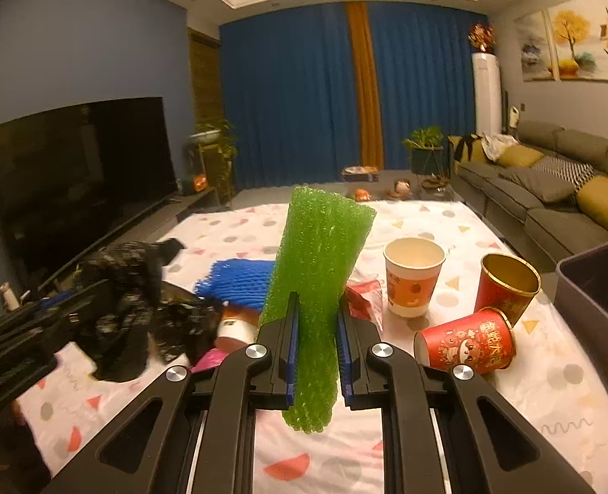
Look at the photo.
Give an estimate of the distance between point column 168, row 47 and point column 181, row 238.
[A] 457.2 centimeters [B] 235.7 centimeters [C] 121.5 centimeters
B
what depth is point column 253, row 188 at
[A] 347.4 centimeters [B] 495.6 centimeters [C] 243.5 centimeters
A
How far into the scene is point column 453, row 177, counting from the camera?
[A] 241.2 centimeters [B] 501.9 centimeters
A
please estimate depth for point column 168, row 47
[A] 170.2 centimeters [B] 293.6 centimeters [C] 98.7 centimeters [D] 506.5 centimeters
A
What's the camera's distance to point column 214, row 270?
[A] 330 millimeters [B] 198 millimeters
A
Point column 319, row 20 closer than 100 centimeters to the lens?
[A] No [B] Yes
A
